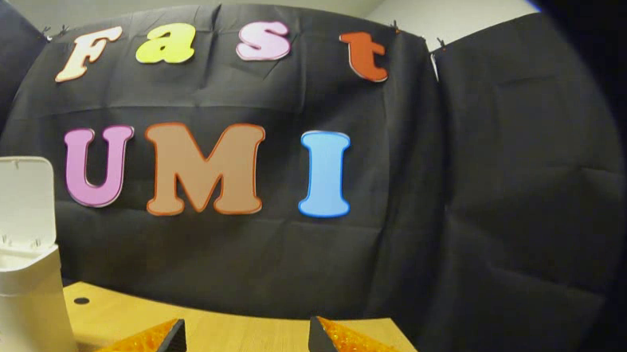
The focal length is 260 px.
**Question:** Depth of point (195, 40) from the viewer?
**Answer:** Point (195, 40) sits about 0.817 m away.

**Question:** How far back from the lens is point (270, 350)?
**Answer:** I'd say 0.449 m.

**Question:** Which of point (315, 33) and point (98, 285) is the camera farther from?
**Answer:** It would be point (315, 33).

